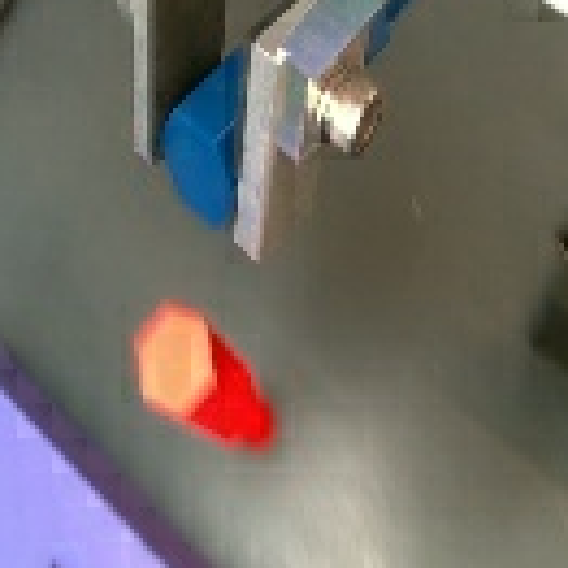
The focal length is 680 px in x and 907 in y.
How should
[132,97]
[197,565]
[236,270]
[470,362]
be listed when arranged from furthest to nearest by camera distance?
[132,97]
[236,270]
[470,362]
[197,565]

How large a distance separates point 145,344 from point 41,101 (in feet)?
0.601

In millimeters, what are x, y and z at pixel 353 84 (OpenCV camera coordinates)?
(11, -25, 115)

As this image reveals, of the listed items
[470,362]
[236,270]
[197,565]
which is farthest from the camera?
[236,270]

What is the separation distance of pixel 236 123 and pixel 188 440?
15.5 centimetres

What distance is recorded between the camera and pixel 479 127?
282 mm

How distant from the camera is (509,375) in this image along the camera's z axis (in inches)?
10.26

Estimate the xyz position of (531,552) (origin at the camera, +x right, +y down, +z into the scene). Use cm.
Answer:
(8.4, 7.0, 24.7)

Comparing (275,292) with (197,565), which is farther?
(275,292)

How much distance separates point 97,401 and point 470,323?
0.501 ft

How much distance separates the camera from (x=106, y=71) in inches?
12.57

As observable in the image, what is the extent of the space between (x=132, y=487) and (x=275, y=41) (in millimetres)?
185

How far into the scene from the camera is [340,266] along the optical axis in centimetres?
28.0

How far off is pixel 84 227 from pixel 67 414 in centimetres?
6.5

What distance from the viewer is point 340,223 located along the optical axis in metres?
0.283

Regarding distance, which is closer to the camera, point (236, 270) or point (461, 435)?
point (461, 435)

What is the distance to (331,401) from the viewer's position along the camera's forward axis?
10.60 inches

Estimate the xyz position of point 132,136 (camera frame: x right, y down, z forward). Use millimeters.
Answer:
(-70, -51, 309)

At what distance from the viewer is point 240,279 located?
0.938 feet

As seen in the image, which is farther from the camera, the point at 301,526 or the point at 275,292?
the point at 275,292

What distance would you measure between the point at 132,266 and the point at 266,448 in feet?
0.280

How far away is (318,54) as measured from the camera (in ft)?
0.365

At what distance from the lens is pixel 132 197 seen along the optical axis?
0.994ft
